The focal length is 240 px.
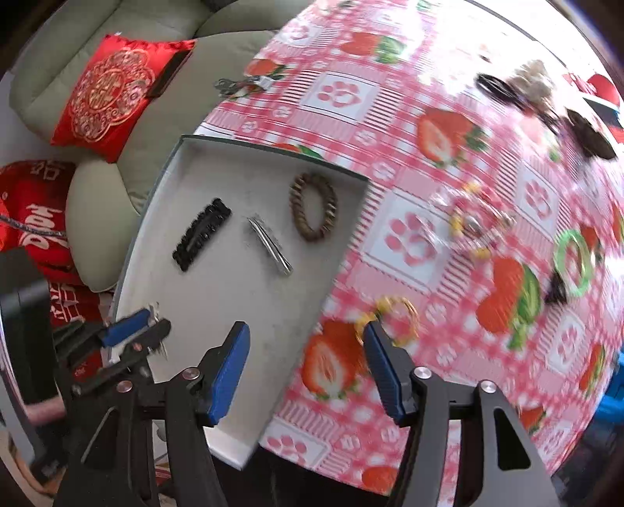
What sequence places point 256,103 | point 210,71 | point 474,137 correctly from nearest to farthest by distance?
point 474,137
point 256,103
point 210,71

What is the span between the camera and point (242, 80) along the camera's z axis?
0.246 m

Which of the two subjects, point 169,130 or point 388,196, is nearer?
point 388,196

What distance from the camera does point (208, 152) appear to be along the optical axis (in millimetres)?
230

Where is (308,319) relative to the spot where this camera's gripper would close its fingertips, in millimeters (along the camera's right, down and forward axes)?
(1, 10, 72)

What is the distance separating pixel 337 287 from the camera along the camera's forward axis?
0.204 metres

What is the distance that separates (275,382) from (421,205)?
0.684 feet

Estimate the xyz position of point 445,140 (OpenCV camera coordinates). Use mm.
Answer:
(144, -128, 191)

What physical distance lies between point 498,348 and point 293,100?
344 millimetres

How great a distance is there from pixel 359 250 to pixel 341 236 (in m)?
0.019

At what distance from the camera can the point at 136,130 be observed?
0.423m

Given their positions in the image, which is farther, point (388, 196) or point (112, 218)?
point (112, 218)

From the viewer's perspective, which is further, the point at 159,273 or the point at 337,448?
the point at 159,273

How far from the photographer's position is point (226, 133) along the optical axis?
0.245 meters

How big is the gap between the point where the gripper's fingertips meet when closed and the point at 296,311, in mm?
75

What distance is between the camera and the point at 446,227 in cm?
18.7

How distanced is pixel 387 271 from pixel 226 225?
0.514 ft

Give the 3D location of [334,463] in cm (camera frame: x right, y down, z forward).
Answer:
(3.1, 20.9, 18.9)

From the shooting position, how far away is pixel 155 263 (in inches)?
9.47

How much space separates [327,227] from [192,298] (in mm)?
152

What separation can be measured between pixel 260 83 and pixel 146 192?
12.55 inches

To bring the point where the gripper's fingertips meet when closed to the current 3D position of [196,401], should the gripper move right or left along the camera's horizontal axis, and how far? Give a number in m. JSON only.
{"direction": "left", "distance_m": 0.038}

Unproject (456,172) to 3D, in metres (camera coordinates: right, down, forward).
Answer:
(0.147, -0.090, 0.188)

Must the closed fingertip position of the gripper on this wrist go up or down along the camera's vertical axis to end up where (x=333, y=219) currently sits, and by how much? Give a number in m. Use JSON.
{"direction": "up", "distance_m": 0.073}

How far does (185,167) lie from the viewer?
24.0 cm

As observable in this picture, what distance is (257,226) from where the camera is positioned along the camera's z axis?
8.26 inches

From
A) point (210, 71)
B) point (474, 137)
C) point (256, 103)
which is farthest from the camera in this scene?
point (210, 71)
